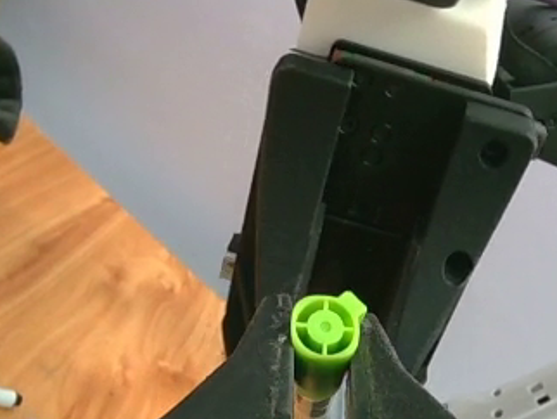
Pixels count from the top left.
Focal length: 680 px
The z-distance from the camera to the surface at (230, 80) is 0.687 metres.
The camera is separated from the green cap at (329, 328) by 0.120 metres.
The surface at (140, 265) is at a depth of 0.620 metres.
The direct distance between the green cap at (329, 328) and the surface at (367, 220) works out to 0.079 metres.
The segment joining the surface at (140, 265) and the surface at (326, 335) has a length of 0.520 metres.
